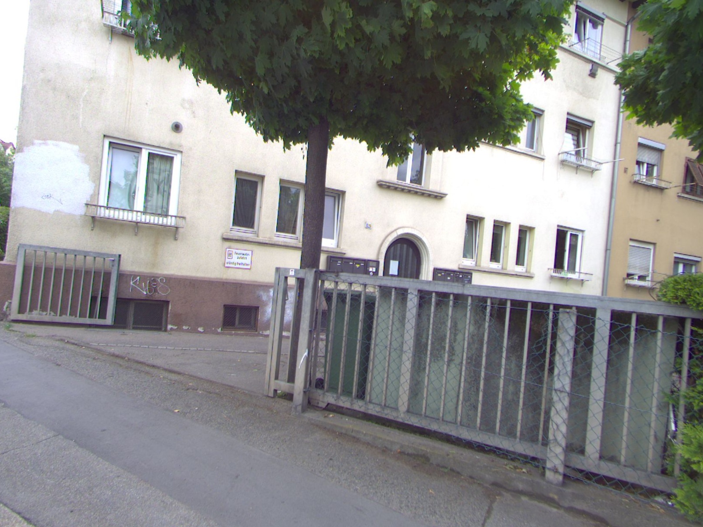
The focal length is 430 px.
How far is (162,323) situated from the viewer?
745 cm

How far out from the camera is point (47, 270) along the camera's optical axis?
256 inches

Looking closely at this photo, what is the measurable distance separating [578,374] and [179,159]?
22.6ft

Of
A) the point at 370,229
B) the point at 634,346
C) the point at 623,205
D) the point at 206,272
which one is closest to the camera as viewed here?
the point at 634,346

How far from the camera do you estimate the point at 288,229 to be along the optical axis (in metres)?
8.82

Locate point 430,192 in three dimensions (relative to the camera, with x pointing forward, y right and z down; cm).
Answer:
(967, 174, -152)

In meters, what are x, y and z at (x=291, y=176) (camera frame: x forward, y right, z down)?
(8.39, -1.15, -1.62)

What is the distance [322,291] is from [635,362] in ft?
7.67

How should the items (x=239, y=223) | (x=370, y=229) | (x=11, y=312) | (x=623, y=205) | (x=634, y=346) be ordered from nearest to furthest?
1. (x=634, y=346)
2. (x=11, y=312)
3. (x=239, y=223)
4. (x=370, y=229)
5. (x=623, y=205)

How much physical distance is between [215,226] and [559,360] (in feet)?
20.8

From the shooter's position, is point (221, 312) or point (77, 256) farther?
point (221, 312)

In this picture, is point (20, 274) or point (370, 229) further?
point (370, 229)

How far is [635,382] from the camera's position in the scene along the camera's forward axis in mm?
2822

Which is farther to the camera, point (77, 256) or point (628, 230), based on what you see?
point (628, 230)

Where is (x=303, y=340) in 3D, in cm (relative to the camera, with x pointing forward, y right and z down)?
(834, -93, 144)

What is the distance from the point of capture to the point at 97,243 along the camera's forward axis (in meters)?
6.92

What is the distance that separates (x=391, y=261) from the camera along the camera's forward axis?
31.5ft

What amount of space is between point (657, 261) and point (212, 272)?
43.2 feet

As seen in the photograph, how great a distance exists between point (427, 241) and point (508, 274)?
2610mm

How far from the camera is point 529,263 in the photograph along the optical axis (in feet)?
37.6

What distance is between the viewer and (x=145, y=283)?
7155mm

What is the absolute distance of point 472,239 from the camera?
1083 centimetres

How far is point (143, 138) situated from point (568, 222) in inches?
415
